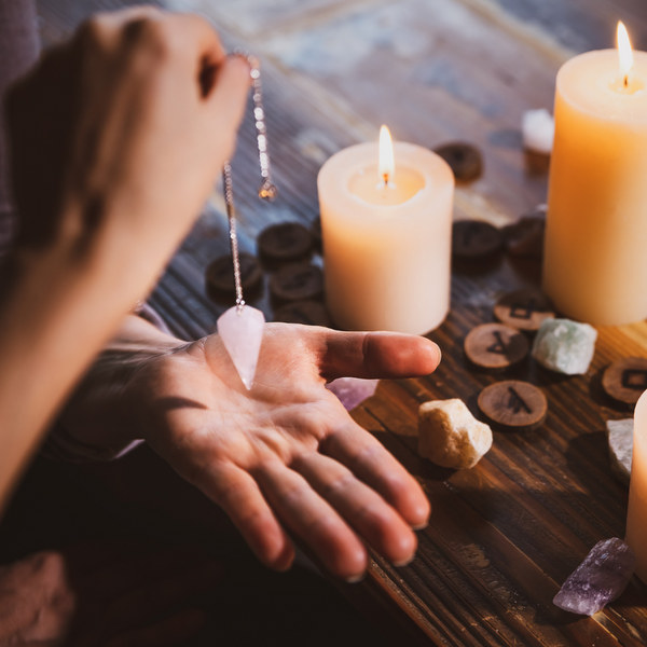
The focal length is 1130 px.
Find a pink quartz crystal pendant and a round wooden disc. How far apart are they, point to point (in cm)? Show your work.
Pink quartz crystal pendant: pixel (243, 339), depth ~ 46.3 cm
Round wooden disc: pixel (513, 404), depth ~ 51.8 cm
Gap in the image plane ~ 12.4 cm
Depth gap = 51.8 - 46.3 = 5.5 cm
Total distance = sqrt(gap in the image plane**2 + depth gap**2) = sqrt(12.4**2 + 5.5**2) = 13.6 cm
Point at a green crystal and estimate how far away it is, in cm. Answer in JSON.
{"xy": [565, 346], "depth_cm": 52.9}
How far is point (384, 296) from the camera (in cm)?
54.6
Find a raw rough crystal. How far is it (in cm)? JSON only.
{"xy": [597, 578], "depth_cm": 44.6}
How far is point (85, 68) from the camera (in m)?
0.375
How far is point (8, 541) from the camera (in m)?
0.578
